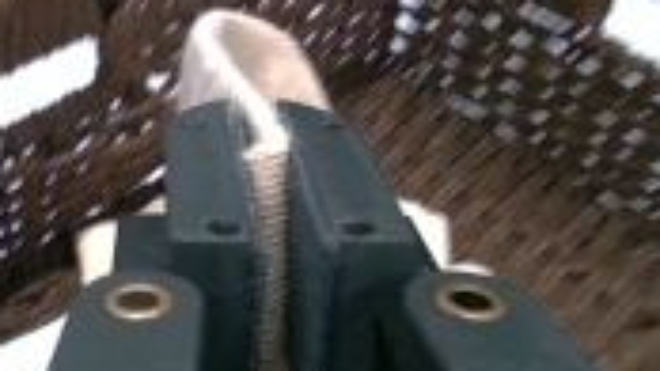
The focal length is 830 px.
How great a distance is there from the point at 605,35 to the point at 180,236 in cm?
24.1

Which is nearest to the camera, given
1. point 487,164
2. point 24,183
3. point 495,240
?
point 24,183

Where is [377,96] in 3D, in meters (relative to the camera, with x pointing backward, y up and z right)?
(-0.352, 0.038, 0.018)

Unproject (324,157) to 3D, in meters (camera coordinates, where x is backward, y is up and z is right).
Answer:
(-0.097, 0.003, -0.001)

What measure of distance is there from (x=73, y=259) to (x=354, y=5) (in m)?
0.14

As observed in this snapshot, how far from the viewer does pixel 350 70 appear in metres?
0.35

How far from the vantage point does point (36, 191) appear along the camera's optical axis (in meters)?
0.25

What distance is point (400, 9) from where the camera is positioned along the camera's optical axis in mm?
346

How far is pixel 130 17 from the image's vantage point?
0.24 m

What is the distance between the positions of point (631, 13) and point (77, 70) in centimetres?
18.1

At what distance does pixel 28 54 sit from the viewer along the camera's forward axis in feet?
0.71

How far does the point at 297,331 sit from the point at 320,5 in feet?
0.75

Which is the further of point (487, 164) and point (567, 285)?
point (487, 164)

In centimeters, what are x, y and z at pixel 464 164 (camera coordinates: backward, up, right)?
(-33.5, 0.9, 5.0)

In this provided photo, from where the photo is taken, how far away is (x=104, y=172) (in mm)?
264

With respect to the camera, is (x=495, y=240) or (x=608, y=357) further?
(x=495, y=240)

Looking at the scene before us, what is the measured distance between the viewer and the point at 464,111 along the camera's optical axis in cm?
35.1

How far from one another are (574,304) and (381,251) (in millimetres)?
232

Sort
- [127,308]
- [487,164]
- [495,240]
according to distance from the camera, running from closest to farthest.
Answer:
[127,308] < [495,240] < [487,164]

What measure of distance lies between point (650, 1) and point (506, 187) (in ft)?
0.27

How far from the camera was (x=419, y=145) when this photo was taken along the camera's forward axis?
0.34 meters

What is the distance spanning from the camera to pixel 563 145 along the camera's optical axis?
32.4cm

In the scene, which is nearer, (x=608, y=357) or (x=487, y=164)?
(x=608, y=357)
